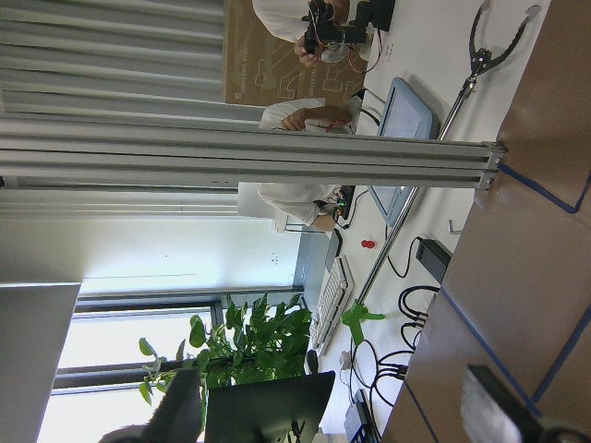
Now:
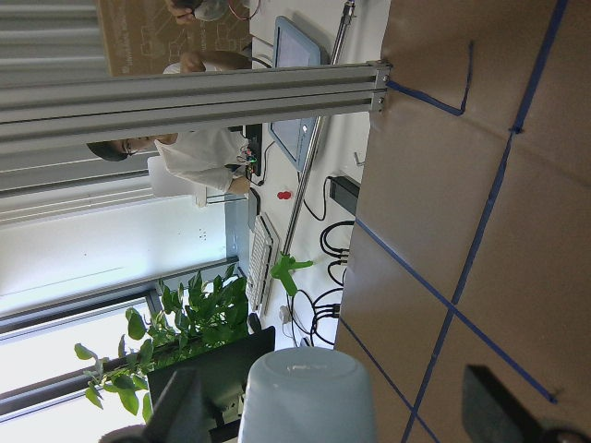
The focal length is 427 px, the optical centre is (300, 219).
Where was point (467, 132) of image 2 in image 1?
[579, 232]
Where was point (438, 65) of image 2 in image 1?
[557, 160]
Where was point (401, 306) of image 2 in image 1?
hidden
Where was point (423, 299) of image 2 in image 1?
hidden
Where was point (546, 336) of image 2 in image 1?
out of view
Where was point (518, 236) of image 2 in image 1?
out of view
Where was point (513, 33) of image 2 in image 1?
out of view
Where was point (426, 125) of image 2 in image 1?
[534, 214]
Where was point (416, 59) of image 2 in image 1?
[534, 149]
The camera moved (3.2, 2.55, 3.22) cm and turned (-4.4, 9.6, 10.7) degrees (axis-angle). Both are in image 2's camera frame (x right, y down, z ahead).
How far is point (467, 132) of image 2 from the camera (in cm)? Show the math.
In image 1: (579, 232)
Lens distortion: small
Without the rotation = (579, 232) rotated by (4.4, -9.6, -10.7) degrees = (482, 158)
Disparity in y = 158 - 132 = 26 px
Pixels from centre = 158 - 219 = -61 px
Depth = (focal length * move down - pixels from centre * move ahead) / disparity = (427 * 2.55 - (-61) * 3.22) / 26 = (1088.85 - (-196.42)) / 26 = 1285.27 / 26 = 49.4 cm
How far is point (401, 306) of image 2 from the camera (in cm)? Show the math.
In image 1: hidden, so can't triangulate
Estimated depth: about 68.0 cm
